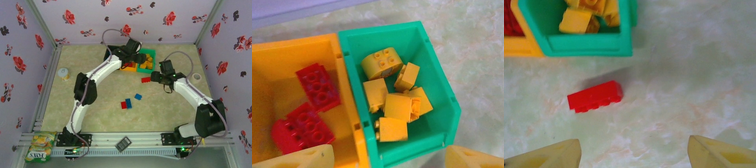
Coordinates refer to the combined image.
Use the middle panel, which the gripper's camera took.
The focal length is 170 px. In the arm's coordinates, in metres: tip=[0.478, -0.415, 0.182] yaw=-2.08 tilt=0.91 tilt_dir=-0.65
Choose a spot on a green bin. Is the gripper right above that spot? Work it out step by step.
Green bin: at (443, 86)
Where the gripper would land: (373, 150)
Offset right in the picture ~ 0.084 m
Offset up in the picture ~ 0.078 m
Picture right, in the arm's axes = (cos(yaw), sin(yaw)) = (cos(-2.08), sin(-2.08)) = (-0.487, -0.873)
Picture up, in the arm's axes = (-sin(yaw), cos(yaw)) = (0.873, -0.487)
Move = offset right * picture right + offset up * picture up = 0.084 * (-0.487, -0.873) + 0.078 * (0.873, -0.487) = (0.027, -0.111) m
Target = tip + move = (0.478, -0.415) + (0.027, -0.111) = (0.505, -0.526) m
Distance to move = sqrt(0.027**2 + (-0.111)**2) = 0.114 m
Lined up (within 0.02 m)? 0.114 >= 0.02, so no
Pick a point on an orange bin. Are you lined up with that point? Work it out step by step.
Orange bin: at (294, 53)
Where the gripper would land: (373, 150)
Offset right in the picture ~ -0.106 m
Offset up in the picture ~ 0.112 m
Picture right, in the arm's axes = (cos(yaw), sin(yaw)) = (cos(-2.08), sin(-2.08)) = (-0.487, -0.873)
Picture up, in the arm's axes = (-sin(yaw), cos(yaw)) = (0.873, -0.487)
Move = offset right * picture right + offset up * picture up = -0.106 * (-0.487, -0.873) + 0.112 * (0.873, -0.487) = (0.149, 0.038) m
Target = tip + move = (0.478, -0.415) + (0.149, 0.038) = (0.627, -0.377) m
Distance to move = sqrt(0.149**2 + 0.038**2) = 0.154 m
Lined up (within 0.02 m)? 0.154 >= 0.02, so no
